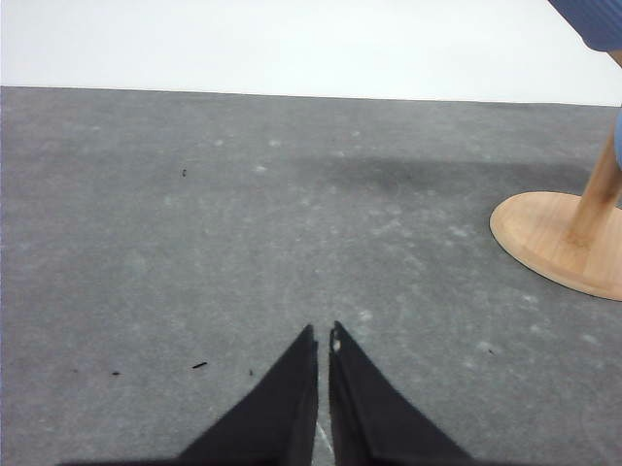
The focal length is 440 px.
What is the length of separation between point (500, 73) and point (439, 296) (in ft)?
1.824

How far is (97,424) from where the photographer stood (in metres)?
0.217

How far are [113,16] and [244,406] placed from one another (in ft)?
2.234

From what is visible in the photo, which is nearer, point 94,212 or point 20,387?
point 20,387

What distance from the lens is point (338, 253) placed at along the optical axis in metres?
0.353

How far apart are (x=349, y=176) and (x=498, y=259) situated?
18.1 centimetres

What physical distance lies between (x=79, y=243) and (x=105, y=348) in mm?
117

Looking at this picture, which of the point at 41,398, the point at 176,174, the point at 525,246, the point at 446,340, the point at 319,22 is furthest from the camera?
the point at 319,22

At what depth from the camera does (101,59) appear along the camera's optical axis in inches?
25.14

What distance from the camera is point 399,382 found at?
25.2cm

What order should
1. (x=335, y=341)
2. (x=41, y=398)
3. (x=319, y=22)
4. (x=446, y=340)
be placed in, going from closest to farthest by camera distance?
(x=335, y=341) < (x=41, y=398) < (x=446, y=340) < (x=319, y=22)

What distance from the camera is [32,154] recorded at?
45.9 cm

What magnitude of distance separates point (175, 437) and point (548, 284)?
11.01 inches

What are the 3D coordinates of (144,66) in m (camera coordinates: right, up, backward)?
(-0.263, 0.244, -0.651)

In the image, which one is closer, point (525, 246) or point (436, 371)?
point (436, 371)

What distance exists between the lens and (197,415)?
0.225 meters

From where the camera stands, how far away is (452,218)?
41.3 cm

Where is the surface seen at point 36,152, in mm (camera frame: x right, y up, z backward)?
(-300, 84, -464)

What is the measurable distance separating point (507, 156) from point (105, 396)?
1.650 ft

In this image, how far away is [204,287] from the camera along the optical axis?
30.7 centimetres

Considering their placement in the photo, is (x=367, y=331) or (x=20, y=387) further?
(x=367, y=331)

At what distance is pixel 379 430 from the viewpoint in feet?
0.251

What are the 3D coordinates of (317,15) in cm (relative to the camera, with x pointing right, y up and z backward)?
(-0.9, 31.7, -64.5)
